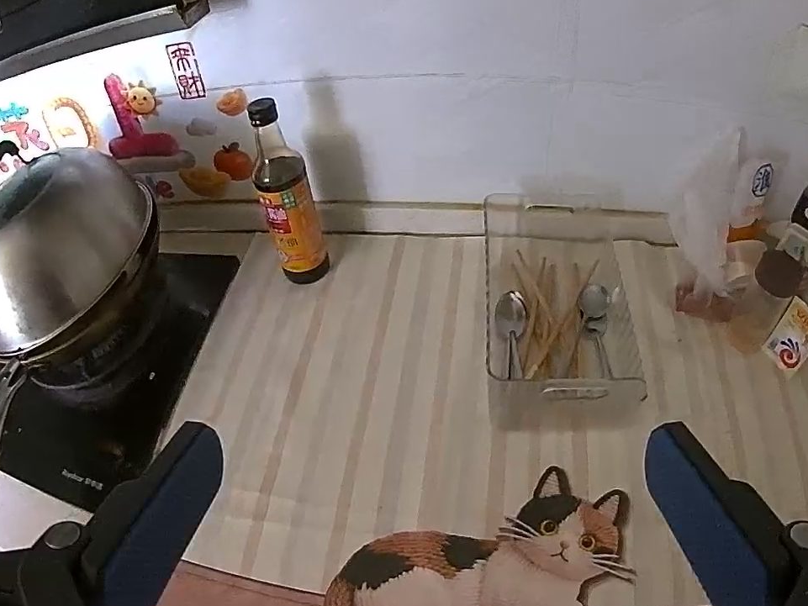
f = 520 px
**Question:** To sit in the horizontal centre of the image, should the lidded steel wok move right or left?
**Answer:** right

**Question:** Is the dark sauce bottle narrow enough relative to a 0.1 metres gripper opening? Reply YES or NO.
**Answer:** YES

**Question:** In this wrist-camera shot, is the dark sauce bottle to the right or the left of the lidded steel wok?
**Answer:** right

